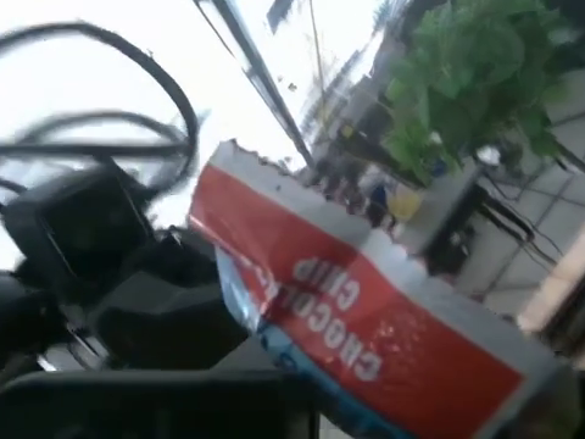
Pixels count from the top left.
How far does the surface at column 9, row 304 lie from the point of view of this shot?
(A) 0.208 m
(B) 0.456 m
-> A
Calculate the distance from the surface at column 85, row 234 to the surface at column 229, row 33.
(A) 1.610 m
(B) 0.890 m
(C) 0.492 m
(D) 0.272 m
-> A
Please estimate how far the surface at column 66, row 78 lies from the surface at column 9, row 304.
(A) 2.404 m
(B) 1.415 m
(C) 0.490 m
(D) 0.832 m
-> B
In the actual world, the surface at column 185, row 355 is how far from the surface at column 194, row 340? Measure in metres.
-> 0.007 m
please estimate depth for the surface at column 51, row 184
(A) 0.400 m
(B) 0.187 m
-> B
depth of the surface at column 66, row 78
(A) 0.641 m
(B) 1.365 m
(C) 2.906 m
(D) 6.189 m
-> B
